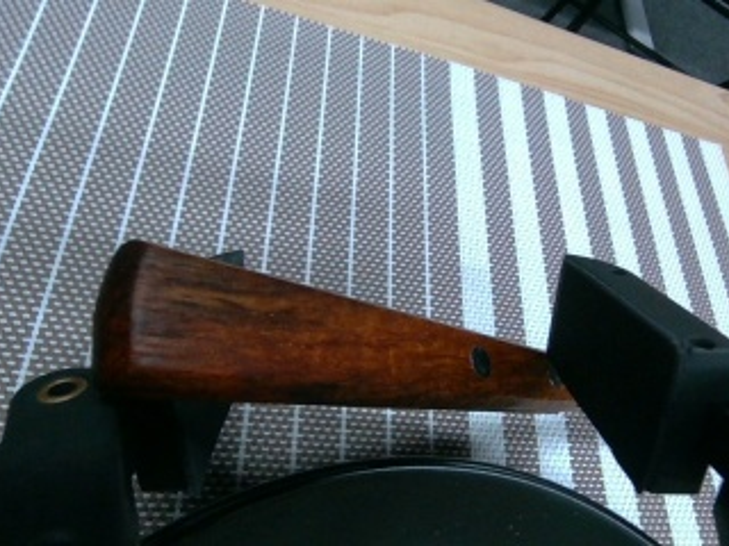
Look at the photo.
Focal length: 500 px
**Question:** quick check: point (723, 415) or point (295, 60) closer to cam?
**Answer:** Point (723, 415).

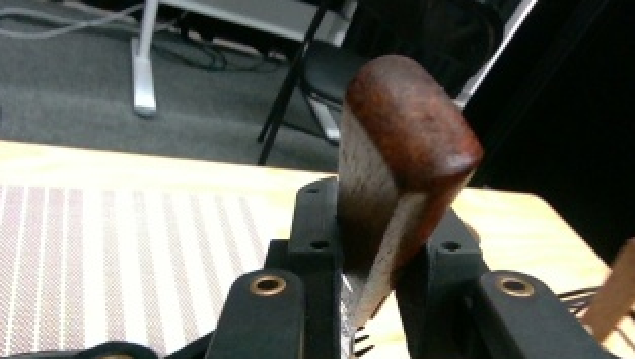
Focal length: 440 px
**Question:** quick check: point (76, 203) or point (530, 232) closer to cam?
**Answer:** Point (76, 203).

